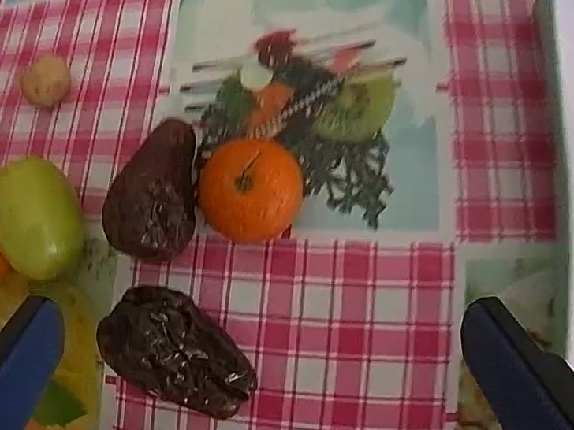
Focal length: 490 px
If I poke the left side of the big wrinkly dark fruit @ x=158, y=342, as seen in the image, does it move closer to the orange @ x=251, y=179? yes
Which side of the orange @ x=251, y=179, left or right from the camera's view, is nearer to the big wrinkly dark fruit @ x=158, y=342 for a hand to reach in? left
